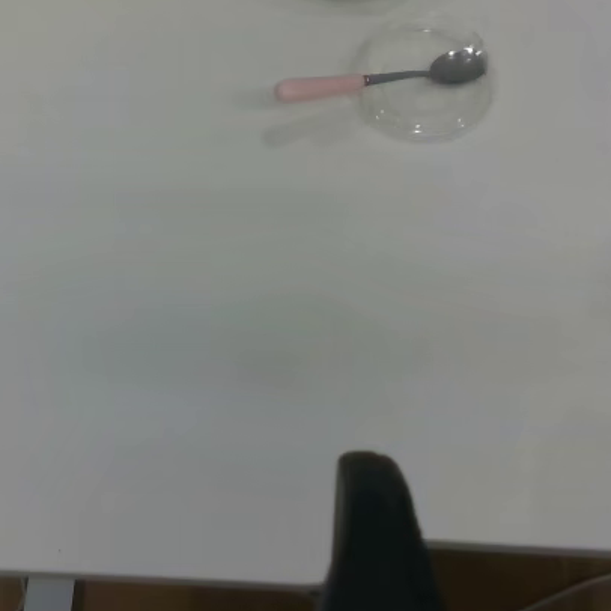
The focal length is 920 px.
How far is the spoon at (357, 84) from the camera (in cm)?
58.4
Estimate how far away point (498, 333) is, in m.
0.50
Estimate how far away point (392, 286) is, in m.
0.52
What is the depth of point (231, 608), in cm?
122.9
